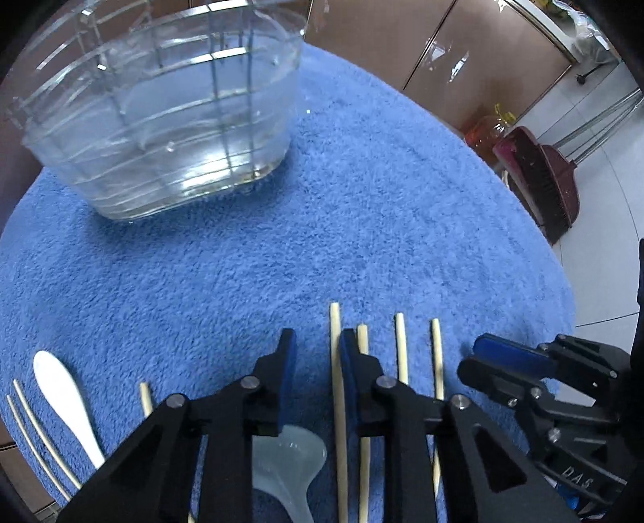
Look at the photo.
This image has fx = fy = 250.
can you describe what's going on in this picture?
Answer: a robot gripper with black jaws is reaching over a round surface covered in blue cloth, where some spoons and thin sticks are laid out near a clear container in a wire frame. in the background there are shiny brownish cabinets, and a dustpan and a bottle with a yellow cap are over on the tiled floor side.
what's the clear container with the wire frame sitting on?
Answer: it's sitting on the blue towel.
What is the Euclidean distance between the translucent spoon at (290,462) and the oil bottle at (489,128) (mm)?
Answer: 1060
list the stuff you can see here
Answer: blue towel, clear container with wire frame, spoons, thin wooden sticks, dustpan, bottle with a yellow cap, cabinets, black gripper jaws
